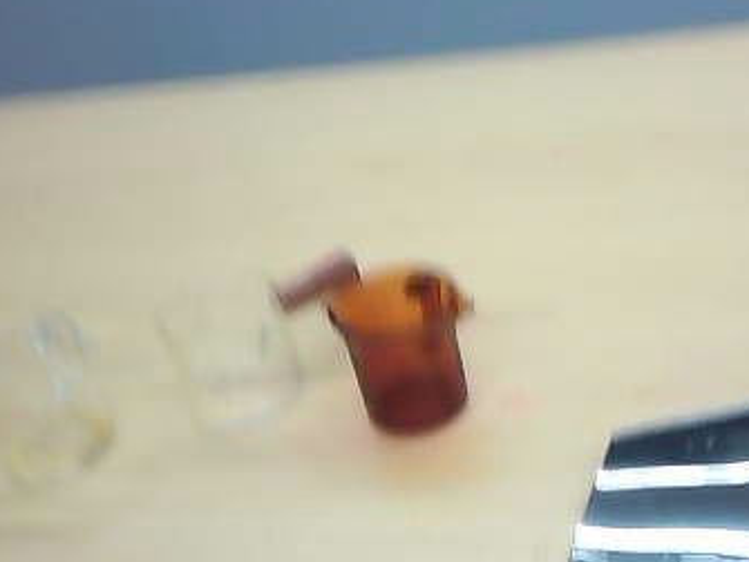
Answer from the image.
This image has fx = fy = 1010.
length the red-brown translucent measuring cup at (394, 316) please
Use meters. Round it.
~0.08 meters

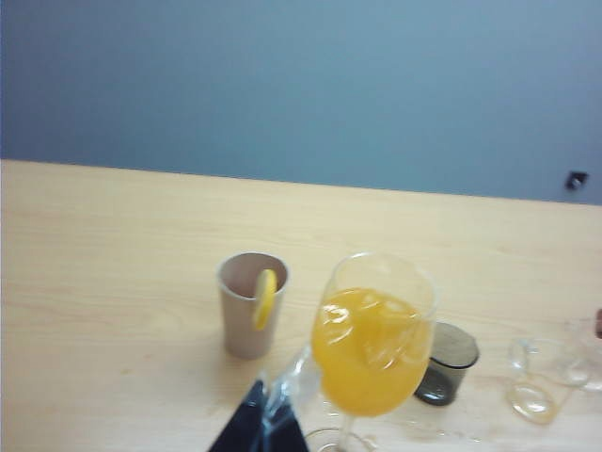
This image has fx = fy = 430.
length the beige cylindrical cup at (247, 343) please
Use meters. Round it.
~0.11 meters

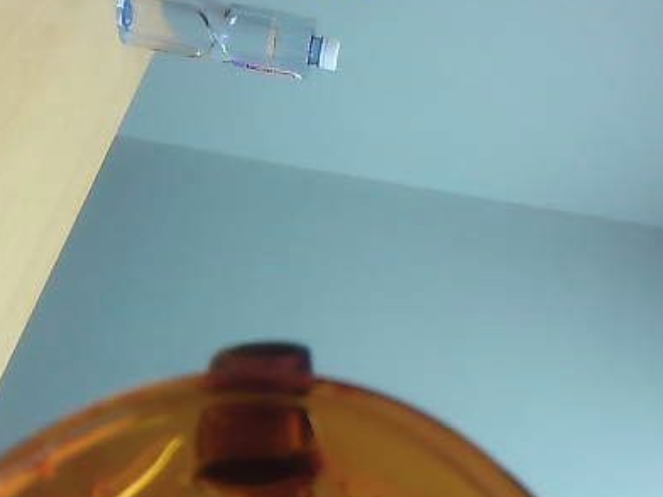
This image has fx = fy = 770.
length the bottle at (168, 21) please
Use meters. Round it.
~0.23 meters

